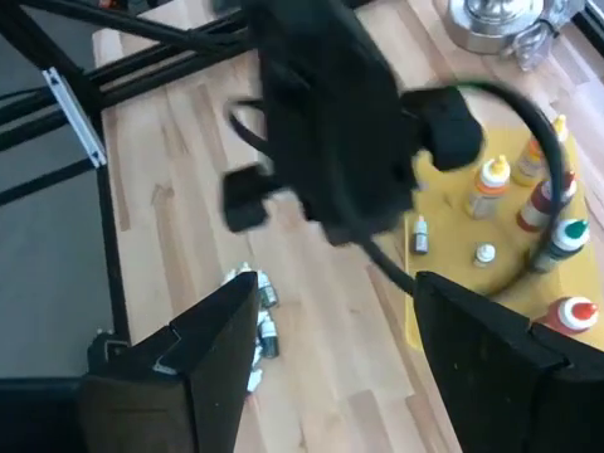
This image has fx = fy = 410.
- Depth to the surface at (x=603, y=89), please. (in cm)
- ~52.6 centimetres
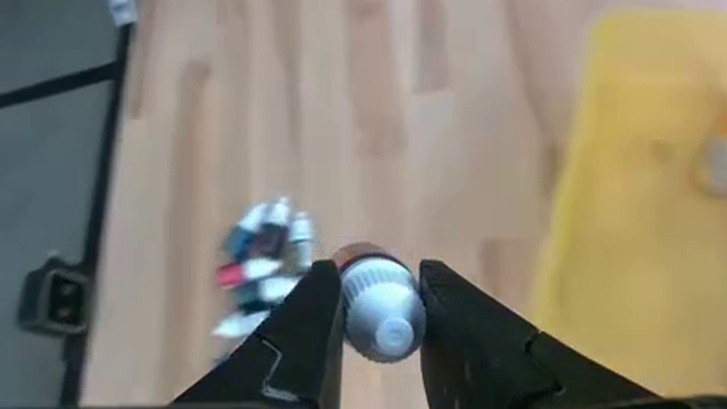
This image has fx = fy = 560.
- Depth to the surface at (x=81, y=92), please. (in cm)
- ~179.8 centimetres
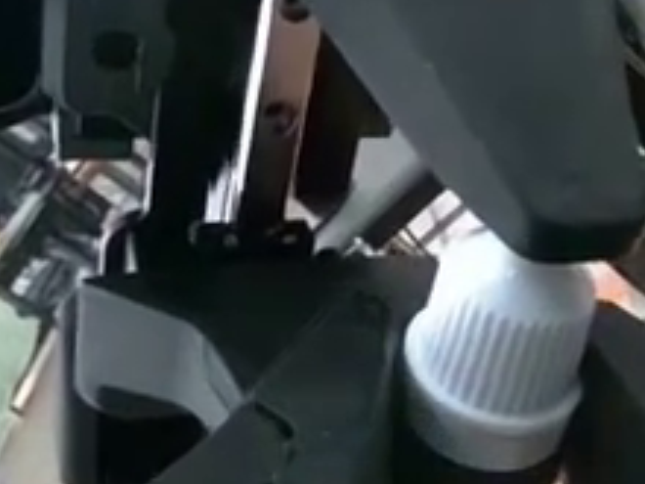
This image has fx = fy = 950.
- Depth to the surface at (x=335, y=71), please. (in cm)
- ~15.4 centimetres
